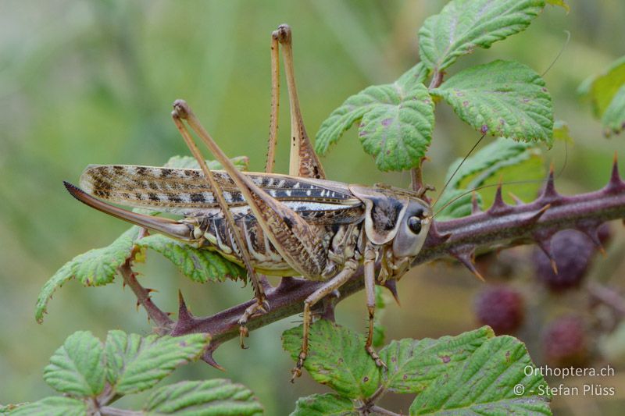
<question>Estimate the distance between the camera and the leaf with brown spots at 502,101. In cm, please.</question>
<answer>about 13.0 cm</answer>
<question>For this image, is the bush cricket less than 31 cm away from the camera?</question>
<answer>yes</answer>
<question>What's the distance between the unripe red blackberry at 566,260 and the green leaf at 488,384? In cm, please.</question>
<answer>about 6.2 cm</answer>
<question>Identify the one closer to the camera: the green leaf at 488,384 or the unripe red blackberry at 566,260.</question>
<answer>the green leaf</answer>
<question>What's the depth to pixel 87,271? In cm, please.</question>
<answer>about 12.8 cm</answer>
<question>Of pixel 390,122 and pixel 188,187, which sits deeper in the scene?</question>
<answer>pixel 188,187</answer>
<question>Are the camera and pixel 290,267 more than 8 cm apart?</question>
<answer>yes</answer>
